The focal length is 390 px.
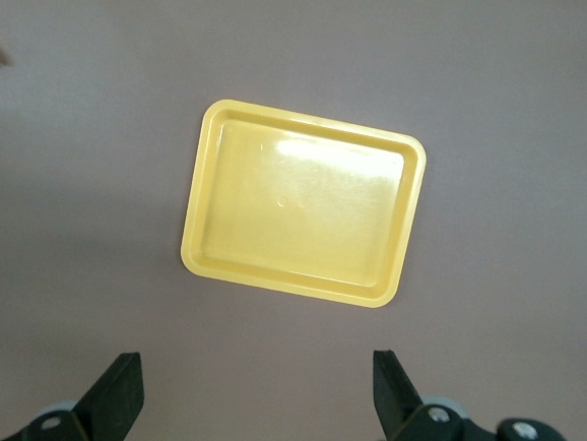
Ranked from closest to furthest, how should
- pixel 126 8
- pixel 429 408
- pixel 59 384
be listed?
pixel 429 408 → pixel 126 8 → pixel 59 384

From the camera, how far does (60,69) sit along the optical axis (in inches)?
22.65

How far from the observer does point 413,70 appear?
0.589 meters

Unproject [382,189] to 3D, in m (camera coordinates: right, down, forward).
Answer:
(0.136, -0.048, 0.609)

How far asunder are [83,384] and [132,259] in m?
0.227

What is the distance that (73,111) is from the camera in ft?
1.912

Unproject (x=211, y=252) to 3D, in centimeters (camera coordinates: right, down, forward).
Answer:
(-12.8, 5.0, 61.4)

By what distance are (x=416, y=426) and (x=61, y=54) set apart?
0.677m

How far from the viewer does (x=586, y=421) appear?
66.1 centimetres

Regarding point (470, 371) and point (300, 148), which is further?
point (470, 371)

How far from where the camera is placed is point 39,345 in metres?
0.624

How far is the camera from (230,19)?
574mm

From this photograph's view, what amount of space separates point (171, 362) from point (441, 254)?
465mm

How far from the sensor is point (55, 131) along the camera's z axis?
58.6 centimetres

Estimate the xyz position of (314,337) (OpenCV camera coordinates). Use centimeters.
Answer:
(3.3, 18.8, 63.3)

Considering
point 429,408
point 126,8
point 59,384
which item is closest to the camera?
point 429,408

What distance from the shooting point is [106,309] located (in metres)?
0.620

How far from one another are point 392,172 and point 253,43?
0.286 meters

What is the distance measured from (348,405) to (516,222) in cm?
39.8

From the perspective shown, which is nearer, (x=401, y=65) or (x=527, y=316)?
(x=401, y=65)

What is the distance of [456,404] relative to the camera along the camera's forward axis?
2.139 ft

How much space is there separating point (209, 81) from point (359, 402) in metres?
0.562
